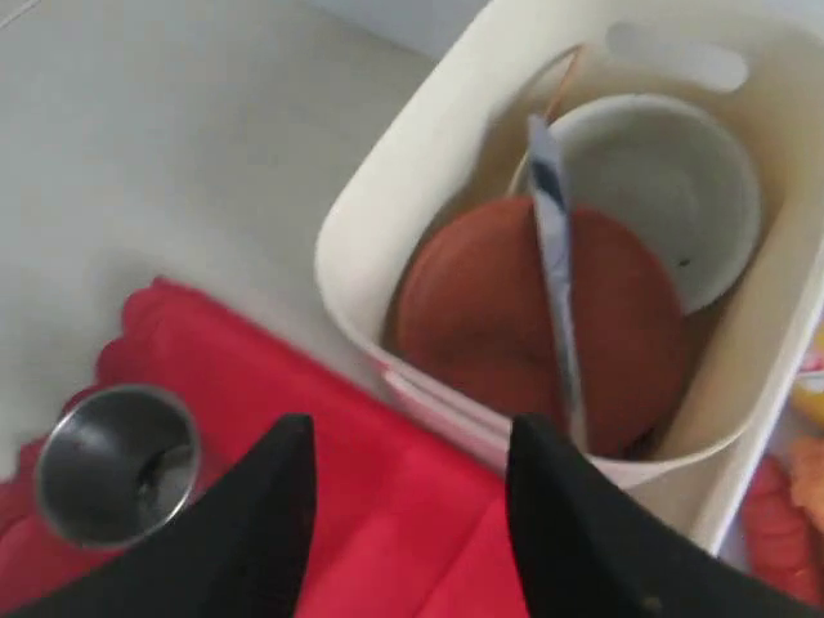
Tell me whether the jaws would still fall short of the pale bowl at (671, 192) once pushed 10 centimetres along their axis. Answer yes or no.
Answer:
yes
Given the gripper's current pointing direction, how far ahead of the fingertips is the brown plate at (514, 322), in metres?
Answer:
0.218
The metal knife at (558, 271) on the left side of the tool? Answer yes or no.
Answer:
no
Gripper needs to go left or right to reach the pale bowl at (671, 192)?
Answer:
right
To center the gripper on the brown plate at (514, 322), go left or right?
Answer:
right
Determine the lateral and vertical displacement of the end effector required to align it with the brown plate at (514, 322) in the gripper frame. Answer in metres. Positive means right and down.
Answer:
[0.059, 0.068]
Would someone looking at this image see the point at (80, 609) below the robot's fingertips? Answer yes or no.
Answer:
yes
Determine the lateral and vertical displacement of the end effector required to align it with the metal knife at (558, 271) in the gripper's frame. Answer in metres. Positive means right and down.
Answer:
[0.079, 0.036]
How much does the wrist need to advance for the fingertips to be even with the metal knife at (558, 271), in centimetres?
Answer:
21.2
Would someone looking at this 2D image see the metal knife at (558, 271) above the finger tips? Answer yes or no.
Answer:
yes
